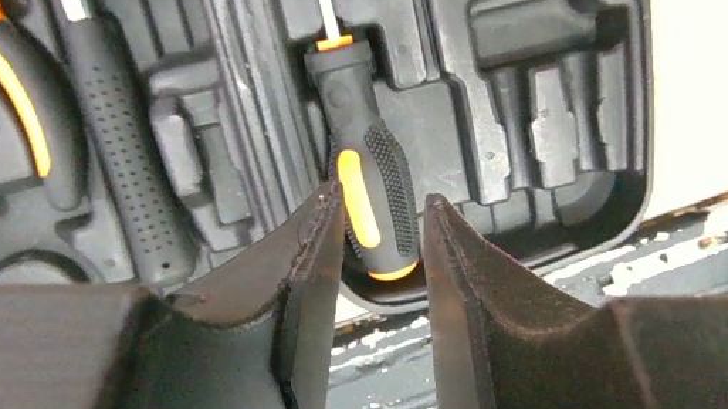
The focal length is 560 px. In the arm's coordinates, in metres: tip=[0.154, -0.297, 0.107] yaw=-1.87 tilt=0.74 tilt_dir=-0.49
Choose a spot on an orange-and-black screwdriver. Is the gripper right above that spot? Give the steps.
Orange-and-black screwdriver: at (373, 200)
Spot straight below the gripper: (357, 159)
Error right in the image ~ 0.006 m
Error up in the image ~ -0.016 m
Image right, in the arm's axes = (cos(yaw), sin(yaw)) = (cos(-1.87), sin(-1.87)) = (-0.295, -0.956)
Image up, in the arm's axes = (-sin(yaw), cos(yaw)) = (0.956, -0.295)
Move = error right * image right + error up * image up = 0.006 * (-0.295, -0.956) + (-0.016) * (0.956, -0.295) = (-0.017, -0.001) m
New position = tip + move = (0.154, -0.297) + (-0.017, -0.001) = (0.137, -0.298) m
Distance to move = sqrt((-0.017)**2 + (-0.001)**2) = 0.017 m
Lined up (within 0.02 m)? 0.017 < 0.02, so yes
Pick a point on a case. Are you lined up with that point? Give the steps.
Case: at (547, 73)
Spot straight below the gripper: (357, 159)
Error right in the image ~ 0.077 m
Error up in the image ~ 0.033 m
Image right, in the arm's axes = (cos(yaw), sin(yaw)) = (cos(-1.87), sin(-1.87)) = (-0.295, -0.956)
Image up, in the arm's axes = (-sin(yaw), cos(yaw)) = (0.956, -0.295)
Move = error right * image right + error up * image up = 0.077 * (-0.295, -0.956) + 0.033 * (0.956, -0.295) = (0.009, -0.083) m
New position = tip + move = (0.154, -0.297) + (0.009, -0.083) = (0.163, -0.380) m
Distance to move = sqrt(0.009**2 + (-0.083)**2) = 0.083 m
Lined up (within 0.02 m)? 0.083 >= 0.02, so no
